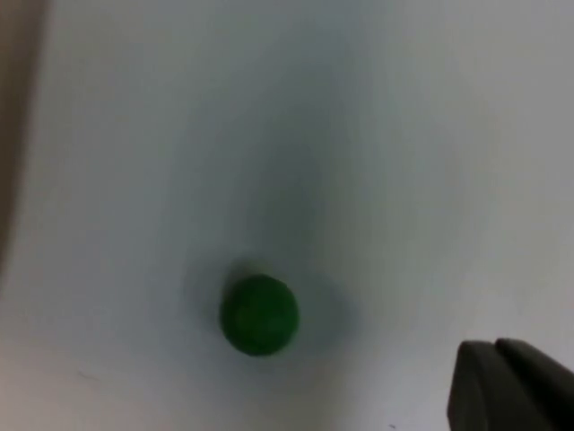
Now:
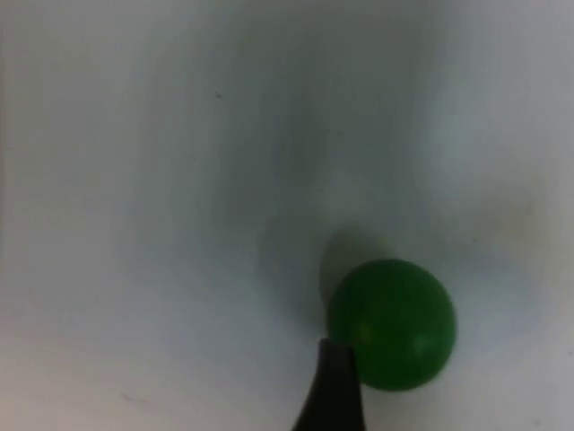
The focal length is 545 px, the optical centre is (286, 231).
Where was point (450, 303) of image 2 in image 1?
[295, 307]
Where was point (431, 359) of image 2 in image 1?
[278, 336]
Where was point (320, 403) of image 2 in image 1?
on the gripper
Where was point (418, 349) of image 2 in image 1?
[270, 328]
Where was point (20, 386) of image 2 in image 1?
out of view
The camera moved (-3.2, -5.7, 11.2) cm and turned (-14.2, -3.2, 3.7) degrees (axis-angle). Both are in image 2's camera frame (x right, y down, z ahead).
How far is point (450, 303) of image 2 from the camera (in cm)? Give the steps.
In image 1: (295, 307)
Lens distortion: small
With the camera's turn undone = (295, 307) rotated by (14.2, 3.2, -3.7) degrees = (326, 170)
Parallax in y = 170 - 303 = -133 px
Pixels from centre = 170 - 231 = -61 px
Depth = (focal length × move down - pixels from centre × move ahead) / parallax = (545 × (-5.7) - (-61) × 11.2) / (-133) = (-3106.5 - (-683.2)) / (-133) = -2423.3 / (-133) = 18.2 cm
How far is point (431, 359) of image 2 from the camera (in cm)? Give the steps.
In image 1: (278, 336)
Lens distortion: small
With the camera's turn undone = (278, 336) rotated by (14.2, 3.2, -3.7) degrees = (311, 199)
Parallax in y = 199 - 359 = -160 px
Pixels from centre = 199 - 231 = -32 px
Depth = (focal length × move down - pixels from centre × move ahead) / parallax = (545 × (-5.7) - (-32) × 11.2) / (-160) = (-3106.5 - (-358.4)) / (-160) = -2748.1 / (-160) = 17.2 cm
